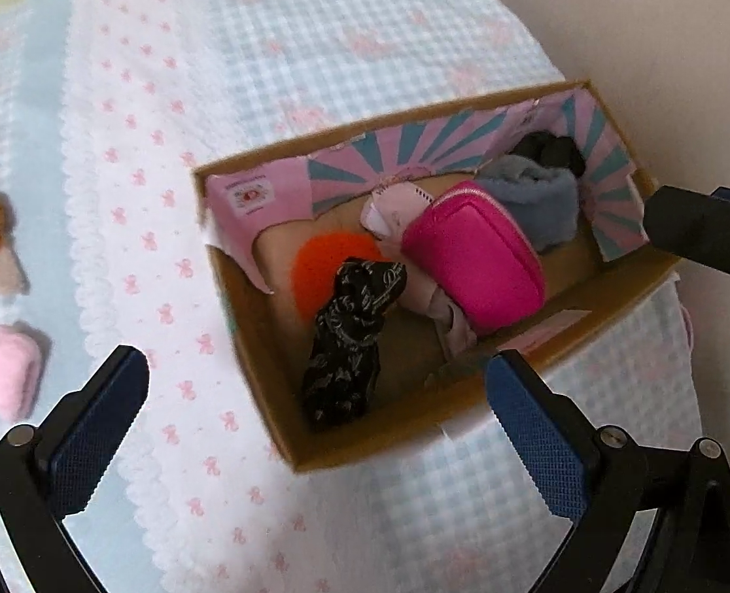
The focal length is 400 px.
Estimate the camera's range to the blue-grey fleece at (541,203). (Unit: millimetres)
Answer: 268 mm from the camera.
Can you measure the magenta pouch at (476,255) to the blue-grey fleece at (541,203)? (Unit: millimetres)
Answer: 65 mm
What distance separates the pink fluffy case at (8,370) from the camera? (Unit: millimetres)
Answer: About 225 mm from the camera.
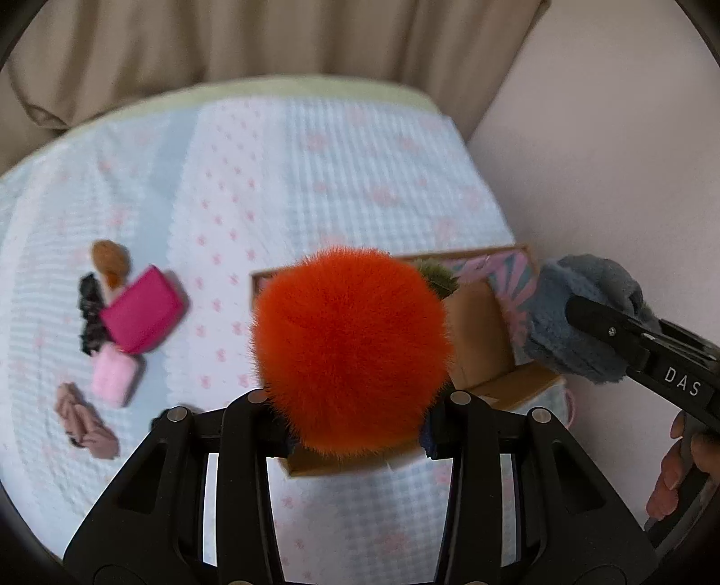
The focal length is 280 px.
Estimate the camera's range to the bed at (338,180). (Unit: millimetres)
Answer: 432 mm from the camera.
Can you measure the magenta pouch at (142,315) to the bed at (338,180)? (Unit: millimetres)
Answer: 353 mm
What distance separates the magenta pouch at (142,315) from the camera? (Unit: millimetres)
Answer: About 256 mm from the camera.
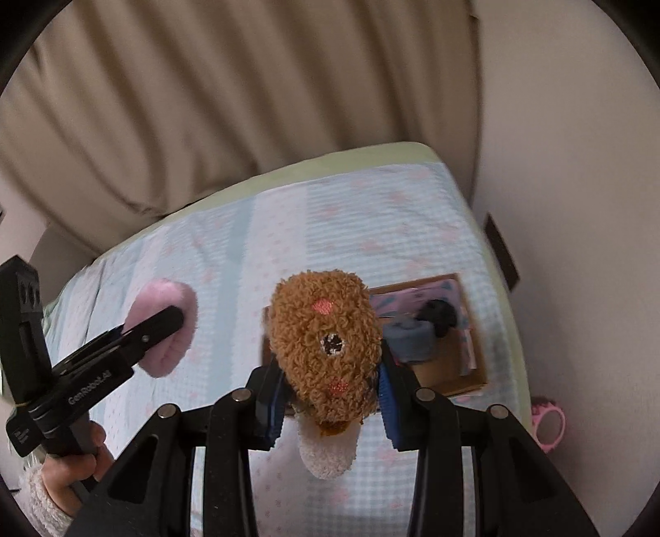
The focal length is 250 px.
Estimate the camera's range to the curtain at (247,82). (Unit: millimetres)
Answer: 564 mm from the camera.
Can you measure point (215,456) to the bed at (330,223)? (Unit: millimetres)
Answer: 573 mm
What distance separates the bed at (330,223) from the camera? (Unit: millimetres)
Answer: About 592 mm from the camera.
